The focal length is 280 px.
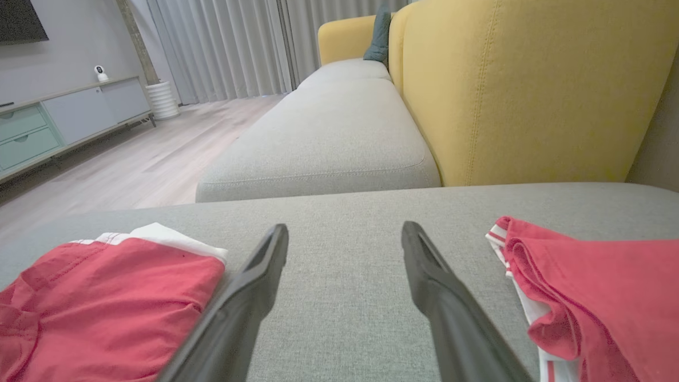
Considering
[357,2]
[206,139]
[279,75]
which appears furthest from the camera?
[279,75]

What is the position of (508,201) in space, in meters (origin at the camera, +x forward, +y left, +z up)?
(0.360, -0.218, -0.013)

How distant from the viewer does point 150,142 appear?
238.0cm

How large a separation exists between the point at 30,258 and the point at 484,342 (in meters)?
0.566

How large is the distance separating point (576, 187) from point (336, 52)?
260.1 centimetres

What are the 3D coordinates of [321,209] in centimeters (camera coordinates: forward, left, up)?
(38.5, 2.5, -2.6)

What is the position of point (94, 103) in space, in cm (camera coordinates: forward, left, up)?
(225.3, 197.3, 70.5)

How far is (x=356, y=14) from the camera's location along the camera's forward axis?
329.8cm

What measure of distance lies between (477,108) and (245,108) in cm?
306.8

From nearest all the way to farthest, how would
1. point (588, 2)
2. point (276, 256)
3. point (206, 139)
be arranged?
1. point (276, 256)
2. point (588, 2)
3. point (206, 139)

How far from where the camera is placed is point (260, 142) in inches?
28.84

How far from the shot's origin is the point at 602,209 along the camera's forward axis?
12.75 inches

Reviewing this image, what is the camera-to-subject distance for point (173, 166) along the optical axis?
176.8 centimetres

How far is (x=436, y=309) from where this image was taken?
0.242 ft

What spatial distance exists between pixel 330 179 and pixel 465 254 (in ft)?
1.193

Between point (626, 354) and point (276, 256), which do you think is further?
point (626, 354)

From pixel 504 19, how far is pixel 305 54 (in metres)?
3.501

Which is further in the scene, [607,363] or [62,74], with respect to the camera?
[62,74]

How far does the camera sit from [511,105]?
0.441 m

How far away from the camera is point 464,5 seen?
48.4 cm

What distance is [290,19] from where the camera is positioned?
11.069 feet

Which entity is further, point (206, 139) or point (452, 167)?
point (206, 139)

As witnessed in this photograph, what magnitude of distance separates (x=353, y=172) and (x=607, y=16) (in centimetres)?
44.5
